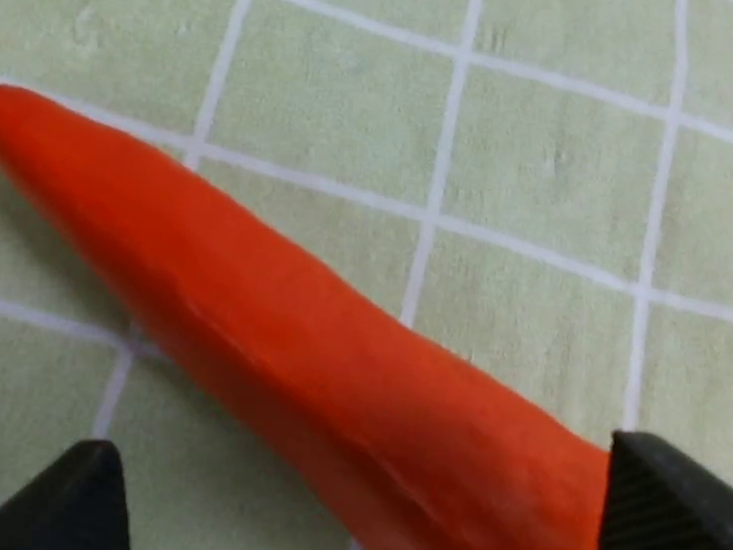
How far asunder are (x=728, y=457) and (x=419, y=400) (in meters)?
0.08

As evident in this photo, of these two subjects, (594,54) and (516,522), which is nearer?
(516,522)

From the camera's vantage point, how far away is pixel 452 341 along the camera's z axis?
6.75 inches

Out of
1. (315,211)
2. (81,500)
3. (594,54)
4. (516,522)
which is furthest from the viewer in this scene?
(594,54)

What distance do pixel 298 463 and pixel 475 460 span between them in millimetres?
29

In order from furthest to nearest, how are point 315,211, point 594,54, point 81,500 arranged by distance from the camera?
point 594,54 → point 315,211 → point 81,500

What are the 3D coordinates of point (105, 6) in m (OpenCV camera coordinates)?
(-0.051, -0.053, 0.176)

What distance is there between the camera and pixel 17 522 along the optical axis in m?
0.09

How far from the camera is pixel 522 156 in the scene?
7.41 inches

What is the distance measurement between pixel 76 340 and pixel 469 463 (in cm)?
7.0

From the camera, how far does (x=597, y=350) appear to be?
0.18 metres

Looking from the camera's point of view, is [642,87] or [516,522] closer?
[516,522]

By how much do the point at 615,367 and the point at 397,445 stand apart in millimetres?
63

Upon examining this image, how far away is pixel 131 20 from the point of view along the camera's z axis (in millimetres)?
176

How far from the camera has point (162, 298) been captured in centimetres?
13.9

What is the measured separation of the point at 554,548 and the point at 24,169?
0.10 metres

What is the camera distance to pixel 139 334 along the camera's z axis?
0.518 feet

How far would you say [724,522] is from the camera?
0.09 m

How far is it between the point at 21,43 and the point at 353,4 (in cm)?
6.7

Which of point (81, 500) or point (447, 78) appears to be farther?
point (447, 78)

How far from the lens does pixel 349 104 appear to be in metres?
0.18

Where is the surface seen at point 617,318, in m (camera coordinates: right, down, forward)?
(0.050, 0.009, 0.182)

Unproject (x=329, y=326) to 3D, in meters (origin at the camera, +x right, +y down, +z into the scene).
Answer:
(-0.006, 0.008, 0.141)
